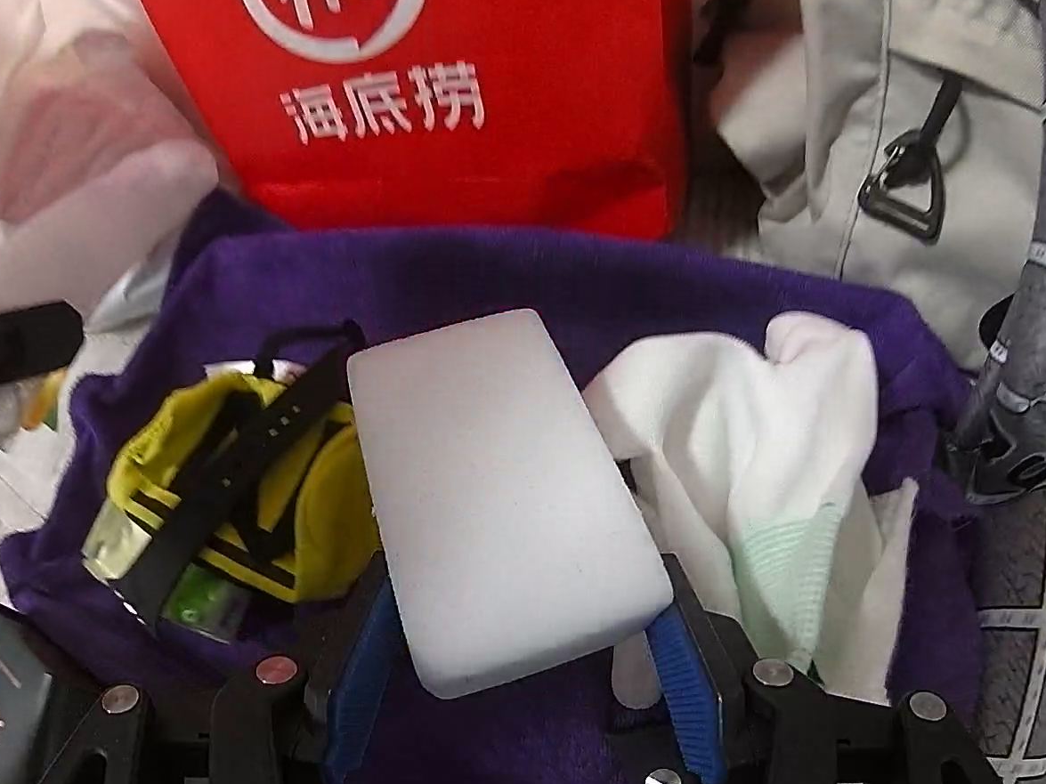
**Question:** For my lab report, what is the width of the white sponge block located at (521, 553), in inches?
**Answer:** 1.9 in.

